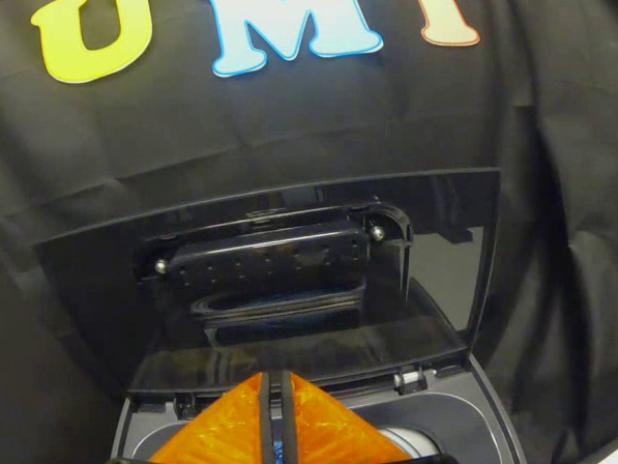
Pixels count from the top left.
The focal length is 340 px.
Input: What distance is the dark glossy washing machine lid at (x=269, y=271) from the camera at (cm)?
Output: 22.5 centimeters
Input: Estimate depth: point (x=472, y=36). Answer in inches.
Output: 24.9 inches
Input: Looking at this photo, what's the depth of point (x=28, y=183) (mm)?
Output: 581 millimeters
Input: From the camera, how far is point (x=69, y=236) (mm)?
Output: 200 millimeters
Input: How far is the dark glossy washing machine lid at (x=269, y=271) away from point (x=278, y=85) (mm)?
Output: 565 millimeters
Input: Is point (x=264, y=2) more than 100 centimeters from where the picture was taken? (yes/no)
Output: No
